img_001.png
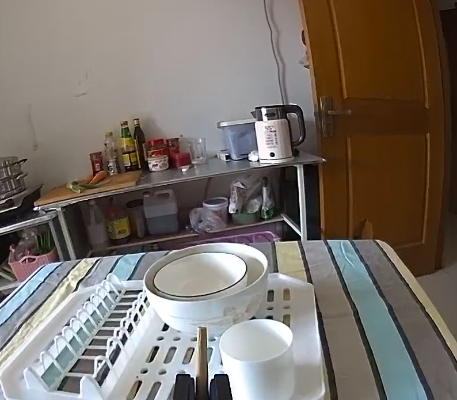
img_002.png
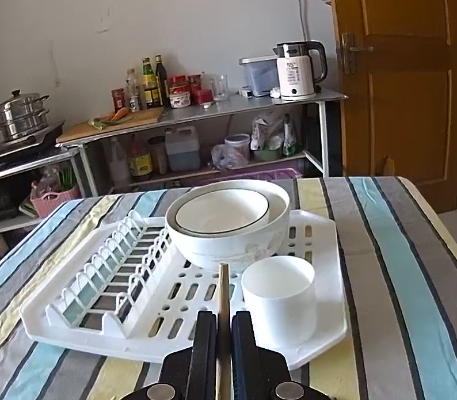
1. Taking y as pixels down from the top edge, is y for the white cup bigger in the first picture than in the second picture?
yes
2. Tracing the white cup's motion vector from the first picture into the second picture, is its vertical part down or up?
up
